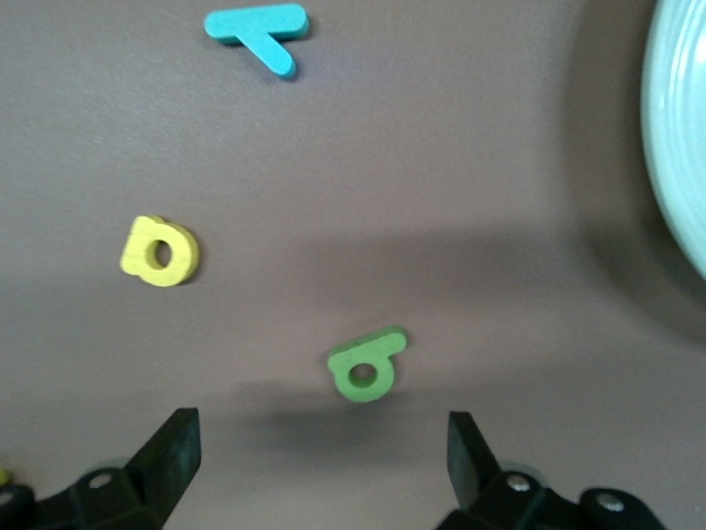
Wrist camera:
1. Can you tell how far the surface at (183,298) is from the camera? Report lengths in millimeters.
~172 mm
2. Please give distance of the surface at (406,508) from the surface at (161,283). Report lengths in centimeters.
~14.2 cm
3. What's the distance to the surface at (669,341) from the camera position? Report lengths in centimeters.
~17.1 cm
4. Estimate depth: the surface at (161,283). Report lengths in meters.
~0.164 m
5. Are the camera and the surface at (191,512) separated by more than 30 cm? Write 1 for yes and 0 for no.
0
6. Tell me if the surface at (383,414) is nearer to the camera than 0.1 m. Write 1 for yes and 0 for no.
0
